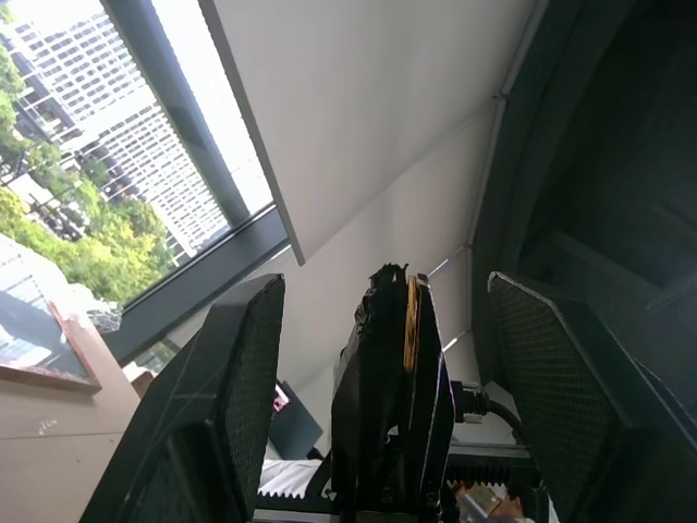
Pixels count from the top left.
Input: What depth does the camera see the gold coin near (410,323) at? No need to be exact.
Output: I'd estimate 11 cm.
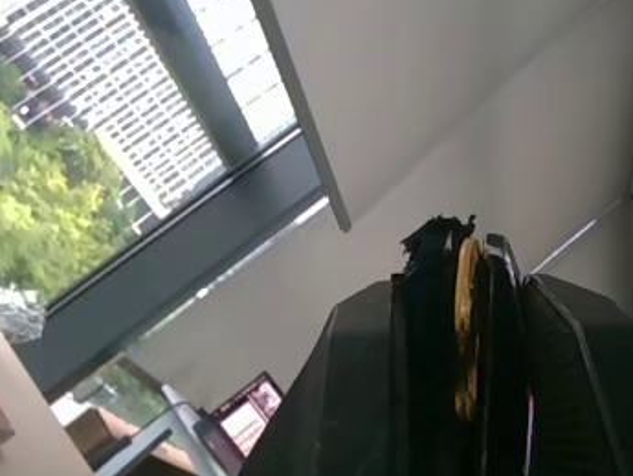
Input: What depth does the camera see pixel (457,346) at? No need to be exact.
Output: I'd estimate 9 cm.
